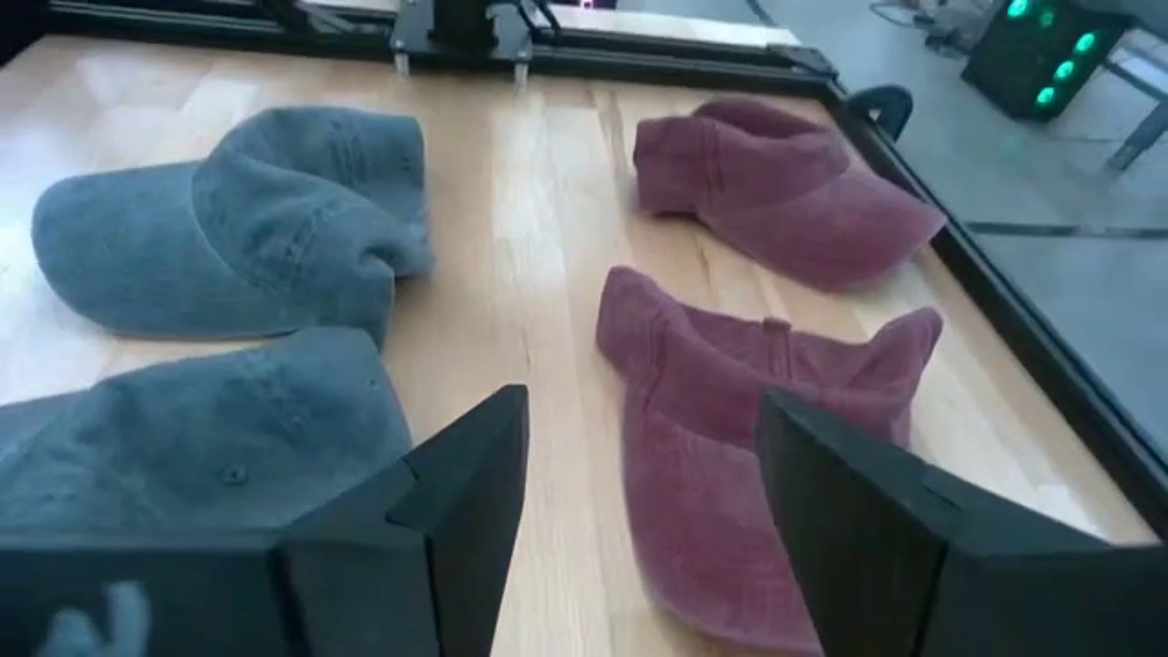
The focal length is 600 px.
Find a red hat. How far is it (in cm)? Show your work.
Location: (749, 166)
Endpoints: (639, 124), (914, 251)
Span in the image = sqrt((914 - 639)**2 + (251 - 124)**2) = 303 px
Real span ~ 20.6 cm
Distance = focal length * real span / span in the image = 600 * 20.6 / 303 = 40.8 cm
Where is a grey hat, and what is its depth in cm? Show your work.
Location: (258, 239)
Endpoints: (229, 337), (236, 129)
Span in the image = sqrt((236 - 229)**2 + (337 - 129)**2) = 208 px
Real span ~ 11.3 cm
Distance = focal length * real span / span in the image = 600 * 11.3 / 208 = 32.6 cm
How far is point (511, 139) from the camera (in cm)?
49.1
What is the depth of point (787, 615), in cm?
21.4
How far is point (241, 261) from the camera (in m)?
0.302
